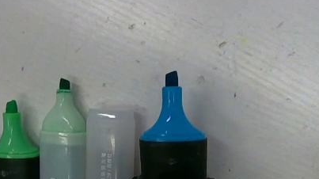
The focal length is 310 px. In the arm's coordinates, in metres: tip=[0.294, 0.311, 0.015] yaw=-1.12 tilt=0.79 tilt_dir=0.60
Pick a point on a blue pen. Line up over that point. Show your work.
Blue pen: pixel (171, 178)
Spot straight below the gripper: (175, 172)
Error right in the image ≈ 0.003 m
Error up in the image ≈ 0.004 m
Image right, in the arm's axes = (cos(yaw), sin(yaw)) = (cos(-1.12), sin(-1.12)) = (0.436, -0.900)
Image up, in the arm's axes = (-sin(yaw), cos(yaw)) = (0.900, 0.436)
Move = error right × image right + error up × image up = 0.003 × (0.436, -0.900) + 0.004 × (0.900, 0.436) = (0.005, -0.001) m
Goal = tip + move = (0.294, 0.311) + (0.005, -0.001) = (0.299, 0.310) m
Length of the move = √(0.005² + (-0.001)²) = 0.005 m
Lined up before moving (within 0.02 m)? 0.005 < 0.02, so yes
